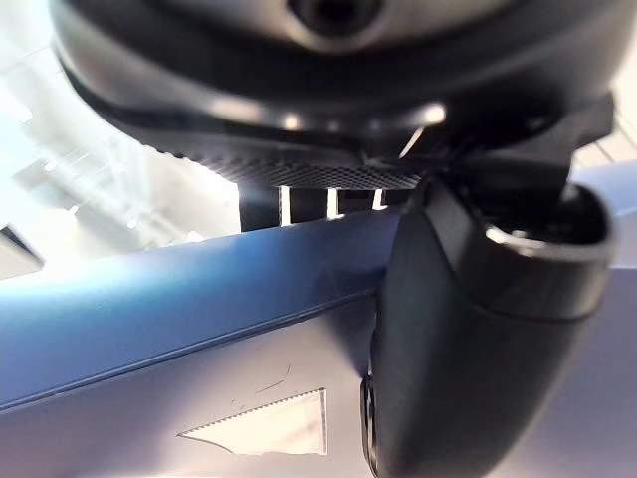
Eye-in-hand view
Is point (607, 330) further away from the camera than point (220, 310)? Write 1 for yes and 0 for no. 1
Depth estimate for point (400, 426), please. 64 millimeters
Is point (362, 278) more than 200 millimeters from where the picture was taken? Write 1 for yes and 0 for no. 0
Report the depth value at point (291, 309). 71 millimeters
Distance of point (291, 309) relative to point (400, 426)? 35 millimeters
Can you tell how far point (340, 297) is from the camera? 73 millimeters
